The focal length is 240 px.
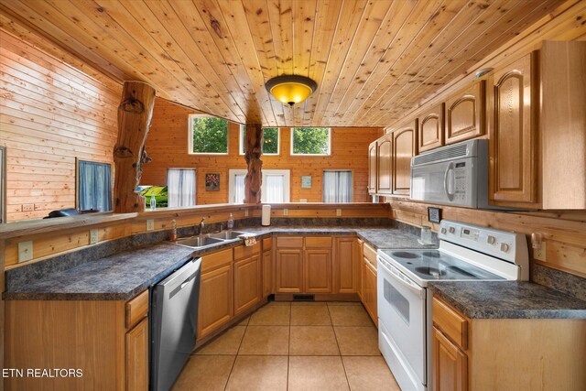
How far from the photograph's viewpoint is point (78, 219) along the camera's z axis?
1.52 metres

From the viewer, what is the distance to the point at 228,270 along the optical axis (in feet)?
7.59

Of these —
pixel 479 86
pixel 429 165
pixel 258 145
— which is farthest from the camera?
pixel 258 145

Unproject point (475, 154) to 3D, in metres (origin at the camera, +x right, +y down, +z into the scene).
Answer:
(1.03, -0.23, 1.35)

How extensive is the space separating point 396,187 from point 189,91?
227 centimetres

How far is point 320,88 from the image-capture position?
7.38 ft

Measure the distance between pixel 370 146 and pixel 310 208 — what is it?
3.85ft

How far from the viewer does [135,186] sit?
2006 mm

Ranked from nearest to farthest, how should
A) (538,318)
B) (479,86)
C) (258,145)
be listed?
(538,318) < (479,86) < (258,145)

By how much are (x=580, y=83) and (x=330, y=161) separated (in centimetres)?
553

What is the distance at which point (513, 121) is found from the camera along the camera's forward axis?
1182 mm

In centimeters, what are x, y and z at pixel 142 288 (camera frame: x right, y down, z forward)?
(-84, 52, 133)

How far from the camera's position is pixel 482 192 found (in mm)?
1343

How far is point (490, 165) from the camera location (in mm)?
1322

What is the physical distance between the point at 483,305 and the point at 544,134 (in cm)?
81

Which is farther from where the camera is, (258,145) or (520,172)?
(258,145)

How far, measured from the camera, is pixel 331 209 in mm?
3412

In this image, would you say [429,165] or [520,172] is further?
[429,165]

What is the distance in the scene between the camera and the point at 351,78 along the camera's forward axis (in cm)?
204

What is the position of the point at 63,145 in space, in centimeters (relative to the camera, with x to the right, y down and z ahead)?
(-386, -85, 402)

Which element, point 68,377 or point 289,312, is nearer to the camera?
point 68,377

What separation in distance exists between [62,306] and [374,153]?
121 inches

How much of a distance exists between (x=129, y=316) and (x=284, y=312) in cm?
183
